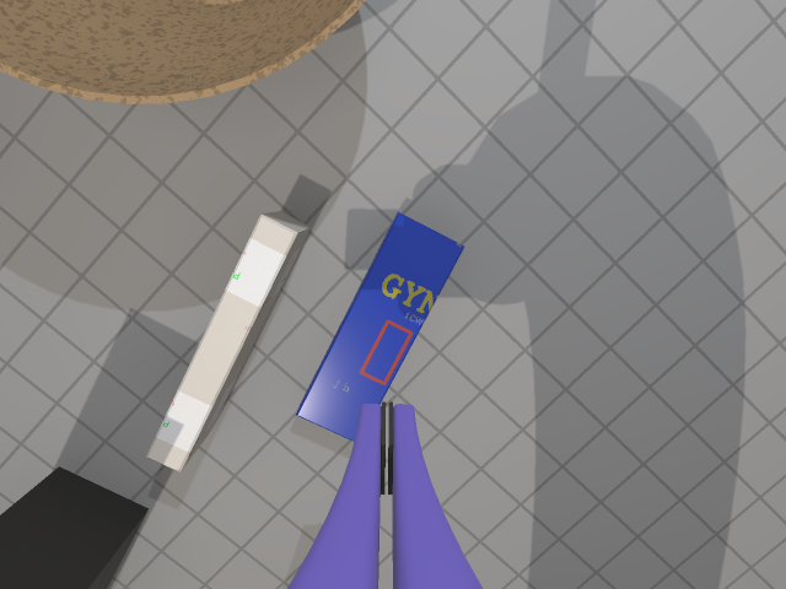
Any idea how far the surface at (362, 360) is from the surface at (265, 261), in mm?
52
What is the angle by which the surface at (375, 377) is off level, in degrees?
0
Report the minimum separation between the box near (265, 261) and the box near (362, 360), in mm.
26
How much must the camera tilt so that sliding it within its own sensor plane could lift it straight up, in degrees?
79
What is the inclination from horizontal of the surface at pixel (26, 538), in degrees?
90
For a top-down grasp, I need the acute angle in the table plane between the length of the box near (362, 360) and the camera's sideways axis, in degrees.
63
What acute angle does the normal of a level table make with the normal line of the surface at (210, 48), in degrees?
56
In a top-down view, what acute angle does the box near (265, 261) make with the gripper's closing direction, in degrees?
63
